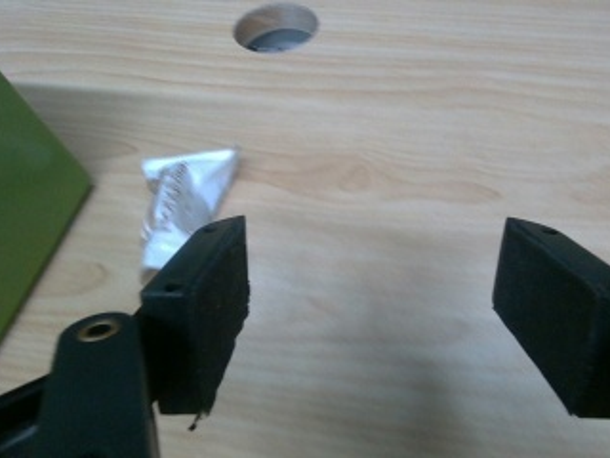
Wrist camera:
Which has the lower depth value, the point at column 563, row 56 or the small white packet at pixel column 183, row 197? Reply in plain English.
The nearer one is the small white packet at pixel column 183, row 197.

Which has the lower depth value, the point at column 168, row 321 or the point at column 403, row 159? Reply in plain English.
The nearer one is the point at column 168, row 321.

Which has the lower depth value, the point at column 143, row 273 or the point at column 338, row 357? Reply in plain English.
The nearer one is the point at column 338, row 357.

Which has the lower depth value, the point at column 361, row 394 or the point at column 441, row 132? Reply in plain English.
The nearer one is the point at column 361, row 394.

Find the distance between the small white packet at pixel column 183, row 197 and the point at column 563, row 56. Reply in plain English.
That's roughly 19.8 centimeters.

